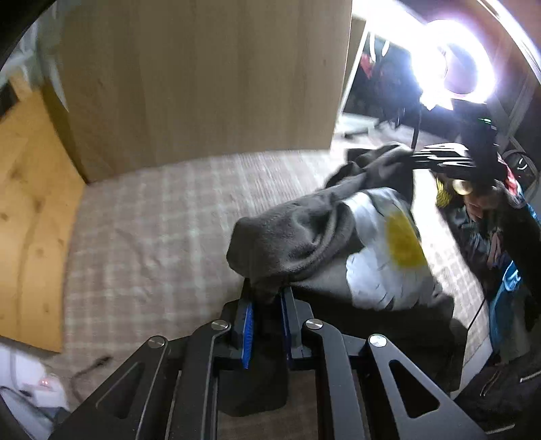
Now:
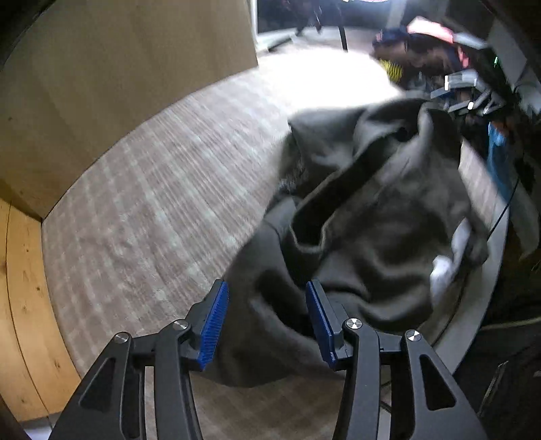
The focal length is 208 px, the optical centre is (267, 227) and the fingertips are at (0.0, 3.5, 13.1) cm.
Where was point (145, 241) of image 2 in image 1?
[174, 268]
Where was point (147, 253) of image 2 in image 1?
[172, 279]
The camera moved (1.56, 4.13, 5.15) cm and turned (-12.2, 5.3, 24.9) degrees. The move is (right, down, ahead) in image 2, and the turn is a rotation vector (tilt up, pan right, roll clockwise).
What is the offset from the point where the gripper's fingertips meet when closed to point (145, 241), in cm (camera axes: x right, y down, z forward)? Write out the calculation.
Same point in image 1: (174, 268)
Lens distortion: too large to triangulate
Estimated depth ≈ 22.0 cm
Right of the camera ≈ -14.8 cm
Down from the camera ≈ 1.7 cm
Offset = (right, down, depth) − fingertips = (-14.8, 1.7, 22.0) − (0.0, 3.5, 13.1) = (-14.8, -1.8, 8.9) cm
Between the fingers? no
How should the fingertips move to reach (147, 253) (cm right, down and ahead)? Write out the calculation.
Same point in image 1: (172, 279)
Lens distortion: too large to triangulate
Estimated depth ≈ 21.5 cm
Right of the camera ≈ -14.2 cm
Down from the camera ≈ 3.0 cm
Offset = (right, down, depth) − fingertips = (-14.2, 3.0, 21.5) − (0.0, 3.5, 13.1) = (-14.2, -0.5, 8.4) cm
Between the fingers? no
